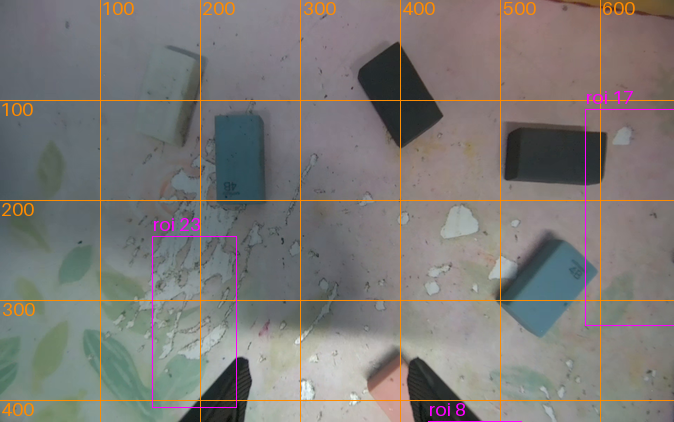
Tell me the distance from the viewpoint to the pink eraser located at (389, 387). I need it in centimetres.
12.7 centimetres
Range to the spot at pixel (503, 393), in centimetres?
13.3 centimetres
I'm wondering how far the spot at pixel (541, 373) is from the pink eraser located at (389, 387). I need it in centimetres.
8.7 centimetres
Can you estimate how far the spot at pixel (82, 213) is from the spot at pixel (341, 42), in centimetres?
17.4 centimetres
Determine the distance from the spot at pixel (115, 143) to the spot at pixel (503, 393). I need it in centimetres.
25.9 centimetres
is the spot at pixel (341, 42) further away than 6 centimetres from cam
yes
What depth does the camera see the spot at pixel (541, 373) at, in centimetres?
13.2 centimetres
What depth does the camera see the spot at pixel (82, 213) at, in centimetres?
13.7 centimetres
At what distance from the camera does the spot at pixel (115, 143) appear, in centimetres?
13.6 centimetres
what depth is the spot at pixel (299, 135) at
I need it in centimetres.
13.3 centimetres
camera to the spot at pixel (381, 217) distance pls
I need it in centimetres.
13.2 centimetres
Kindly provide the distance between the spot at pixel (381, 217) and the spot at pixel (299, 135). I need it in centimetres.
6.3 centimetres
